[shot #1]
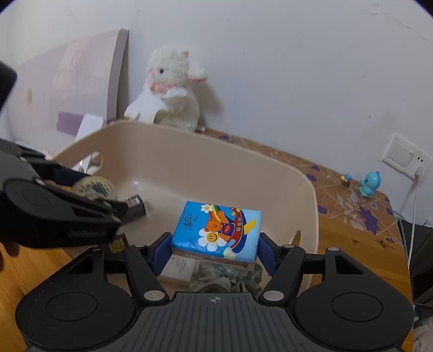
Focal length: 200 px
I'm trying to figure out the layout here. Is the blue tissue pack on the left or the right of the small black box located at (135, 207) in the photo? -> right
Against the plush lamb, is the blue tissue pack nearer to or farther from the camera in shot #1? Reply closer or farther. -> closer
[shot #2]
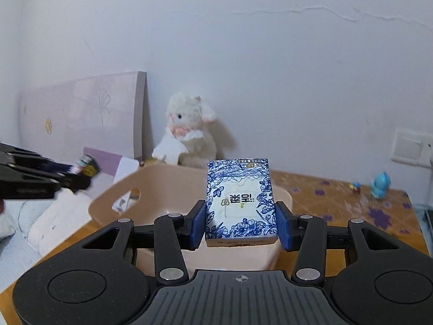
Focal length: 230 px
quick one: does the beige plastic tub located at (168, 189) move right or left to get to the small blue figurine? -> right
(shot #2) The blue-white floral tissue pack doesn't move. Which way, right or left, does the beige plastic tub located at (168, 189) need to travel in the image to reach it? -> right
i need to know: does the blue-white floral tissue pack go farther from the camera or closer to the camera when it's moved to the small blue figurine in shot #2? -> farther
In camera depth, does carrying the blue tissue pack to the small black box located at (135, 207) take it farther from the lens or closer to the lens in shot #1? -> farther
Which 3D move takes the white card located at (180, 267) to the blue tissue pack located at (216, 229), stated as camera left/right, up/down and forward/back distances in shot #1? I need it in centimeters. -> 4.2 centimetres to the right; 6.6 centimetres up; 9.4 centimetres back
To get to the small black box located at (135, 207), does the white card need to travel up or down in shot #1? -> up
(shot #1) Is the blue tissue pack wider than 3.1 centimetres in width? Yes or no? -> yes
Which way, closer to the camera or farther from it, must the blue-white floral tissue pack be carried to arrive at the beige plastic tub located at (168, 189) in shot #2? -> farther
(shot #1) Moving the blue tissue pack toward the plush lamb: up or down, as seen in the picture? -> up
